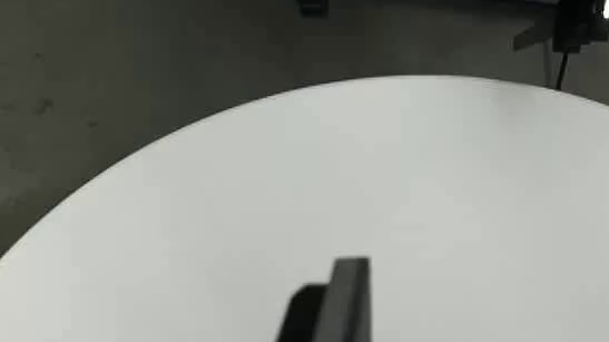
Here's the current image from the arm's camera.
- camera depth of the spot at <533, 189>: 25.0 in
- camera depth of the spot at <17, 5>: 57.1 in
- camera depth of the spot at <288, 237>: 25.9 in
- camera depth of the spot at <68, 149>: 57.8 in
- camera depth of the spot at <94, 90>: 57.2 in
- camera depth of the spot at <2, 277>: 27.0 in
